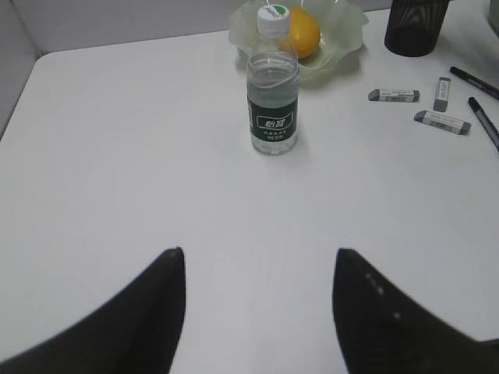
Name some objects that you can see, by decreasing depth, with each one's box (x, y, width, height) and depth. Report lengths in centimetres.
pale green bowl: [228, 0, 141, 80], 61.7 cm
orange fruit: [289, 7, 31, 51], 57.6 cm
black pen holder: [384, 0, 65, 57], 57.4 cm
small gray marker: [368, 89, 52, 13], 52.7 cm
black pen: [450, 66, 49, 34], 52.6 cm
small gray marker: [434, 77, 17, 35], 51.9 cm
small gray marker: [414, 111, 57, 24], 48.0 cm
black pen: [469, 97, 30, 54], 47.6 cm
clear plastic water bottle: [247, 5, 52, 150], 40.3 cm

